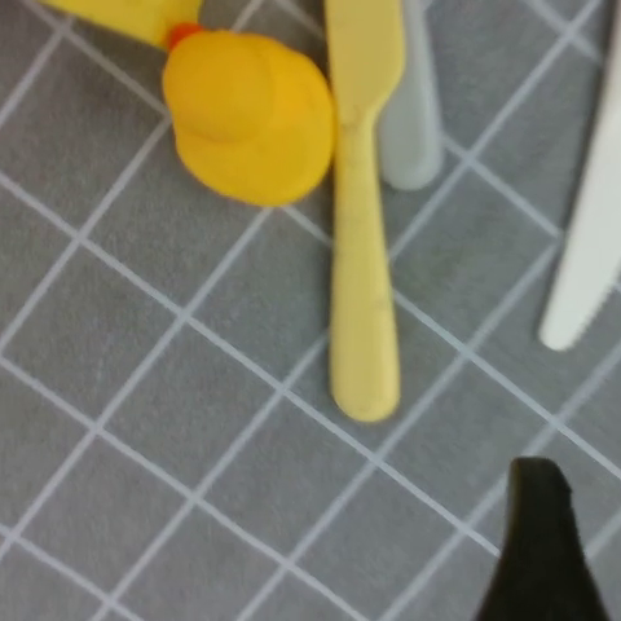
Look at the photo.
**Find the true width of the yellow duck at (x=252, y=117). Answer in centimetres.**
Approximately 4.7 centimetres

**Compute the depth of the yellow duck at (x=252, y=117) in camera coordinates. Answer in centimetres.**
Approximately 21.3 centimetres

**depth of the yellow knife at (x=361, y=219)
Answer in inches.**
Approximately 9.5 inches

